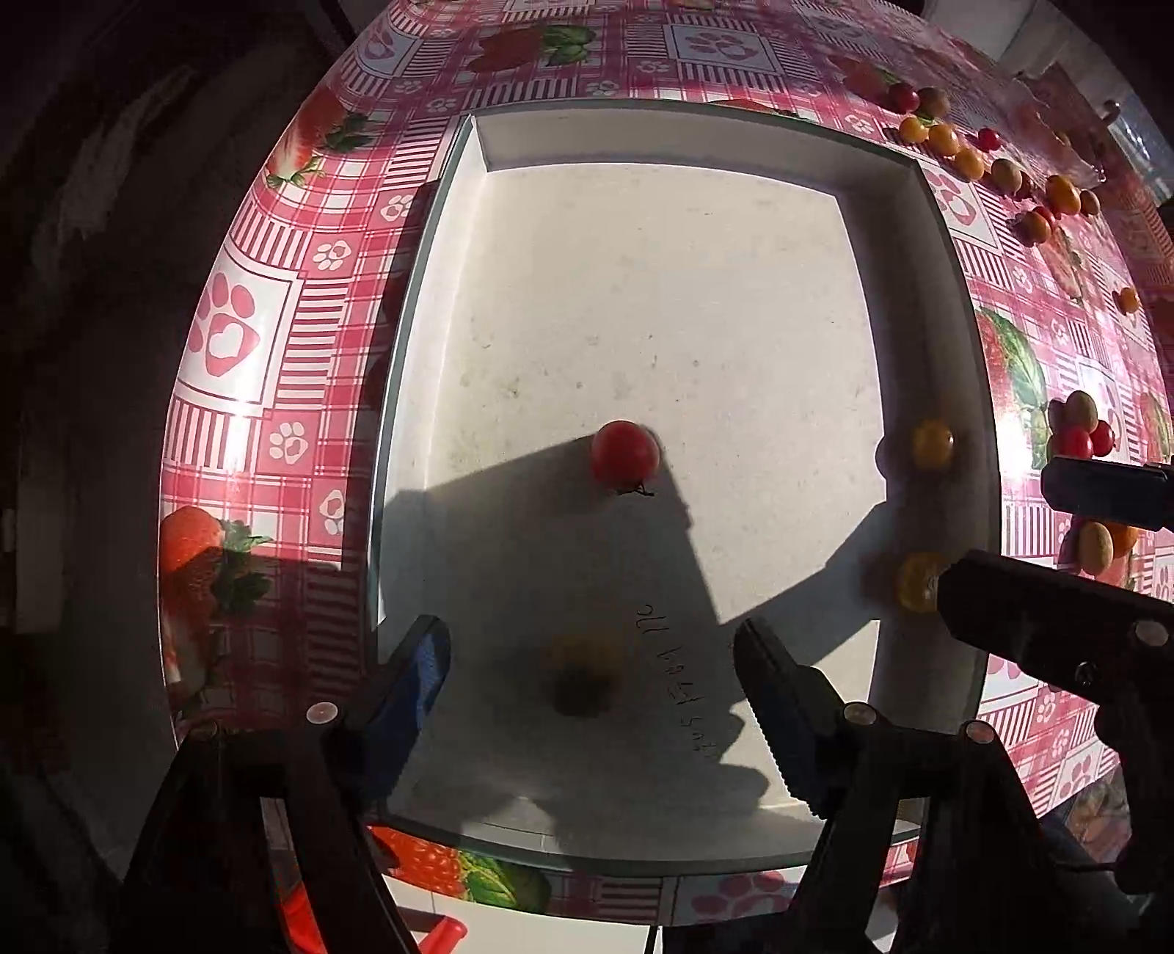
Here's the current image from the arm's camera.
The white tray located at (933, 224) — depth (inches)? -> The depth is 5.0 inches.
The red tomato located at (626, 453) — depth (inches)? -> The depth is 5.4 inches.
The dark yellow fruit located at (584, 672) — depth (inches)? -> The depth is 5.9 inches.
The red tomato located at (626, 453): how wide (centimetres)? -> I'd estimate 2.3 centimetres.
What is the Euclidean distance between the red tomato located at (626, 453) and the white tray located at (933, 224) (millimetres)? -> Roughly 175 millimetres.
